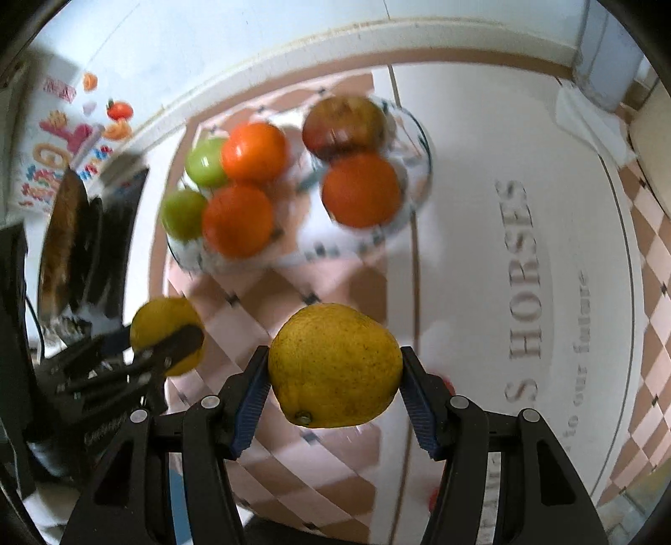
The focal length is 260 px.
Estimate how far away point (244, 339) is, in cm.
22.7
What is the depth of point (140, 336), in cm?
13.5
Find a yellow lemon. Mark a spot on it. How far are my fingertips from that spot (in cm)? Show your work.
Where the fingertips would meet: at (335, 356), depth ≈ 12.9 cm
Yellow lemon: at (334, 364), depth ≈ 8.9 cm
Forward = object depth − fingertip depth = 8.9 − 12.9 = -4.0 cm
Right of the fingertips ≈ -0.1 cm
Down from the fingertips ≈ -0.9 cm
Straight-line distance = √(forward² + right² + down²) = √((-4.0)² + (-0.1)² + (-0.9)²) = 4.1 cm
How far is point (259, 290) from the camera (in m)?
0.23
